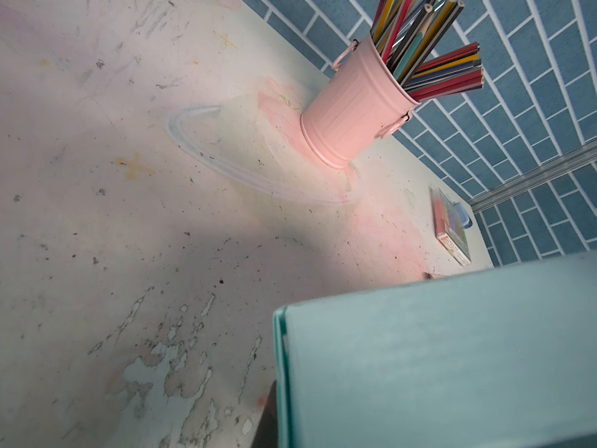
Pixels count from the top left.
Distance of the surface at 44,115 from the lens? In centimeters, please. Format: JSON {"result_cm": 16.1}
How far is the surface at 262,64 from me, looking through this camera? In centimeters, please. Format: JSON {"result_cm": 35.3}
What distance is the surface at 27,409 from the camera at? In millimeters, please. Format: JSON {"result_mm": 102}
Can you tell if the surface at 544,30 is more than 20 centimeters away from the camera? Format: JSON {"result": true}
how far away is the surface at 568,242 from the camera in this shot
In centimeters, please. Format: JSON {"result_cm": 65.1}
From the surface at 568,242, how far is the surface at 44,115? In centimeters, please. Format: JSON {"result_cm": 97.9}
